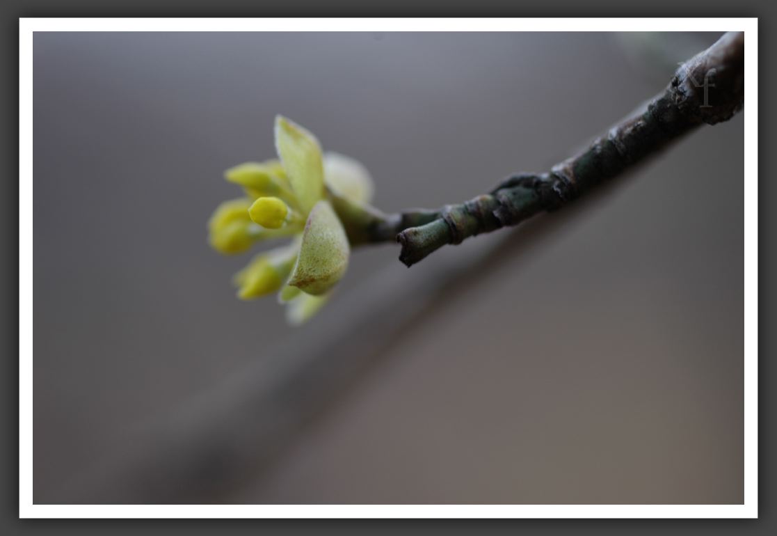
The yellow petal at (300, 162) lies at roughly 6 cm from the camera.
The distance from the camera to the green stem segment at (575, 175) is 6 cm.
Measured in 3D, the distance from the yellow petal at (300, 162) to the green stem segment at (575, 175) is 2 cm.
